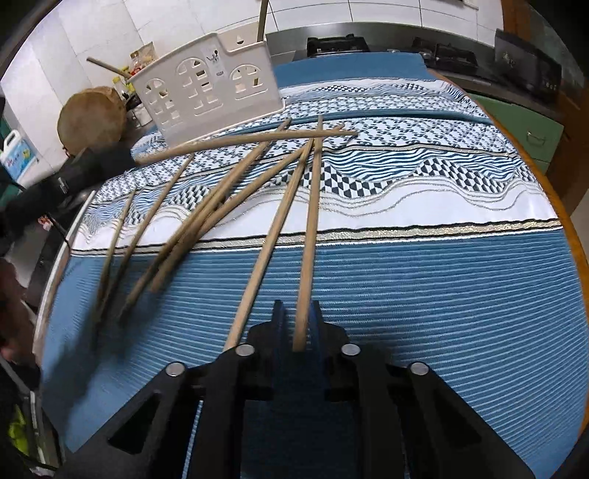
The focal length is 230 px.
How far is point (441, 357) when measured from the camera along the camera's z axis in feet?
0.32

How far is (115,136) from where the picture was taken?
531 mm

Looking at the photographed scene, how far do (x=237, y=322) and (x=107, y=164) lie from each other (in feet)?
0.39

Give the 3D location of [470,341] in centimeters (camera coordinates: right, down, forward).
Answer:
(10.3, 5.3, 9.4)

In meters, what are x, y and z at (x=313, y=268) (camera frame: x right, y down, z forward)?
(0.013, 0.011, 0.143)

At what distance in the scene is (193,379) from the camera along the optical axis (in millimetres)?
67

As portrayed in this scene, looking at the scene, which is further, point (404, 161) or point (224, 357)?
point (404, 161)

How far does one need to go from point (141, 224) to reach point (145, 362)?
157 millimetres

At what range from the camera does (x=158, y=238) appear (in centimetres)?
19.8

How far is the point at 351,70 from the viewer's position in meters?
0.33

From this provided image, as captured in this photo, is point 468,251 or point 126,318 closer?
point 468,251

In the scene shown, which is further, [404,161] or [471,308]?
[404,161]

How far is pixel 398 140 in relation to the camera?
0.19 m

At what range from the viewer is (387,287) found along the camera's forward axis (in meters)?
0.13

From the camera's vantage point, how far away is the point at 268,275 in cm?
14.9

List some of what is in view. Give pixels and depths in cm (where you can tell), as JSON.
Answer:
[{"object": "patterned tablecloth", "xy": [423, 192], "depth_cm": 15.3}, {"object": "round wooden board", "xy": [92, 122]}]

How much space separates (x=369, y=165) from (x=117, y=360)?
0.28 meters

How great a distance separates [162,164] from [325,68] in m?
0.36
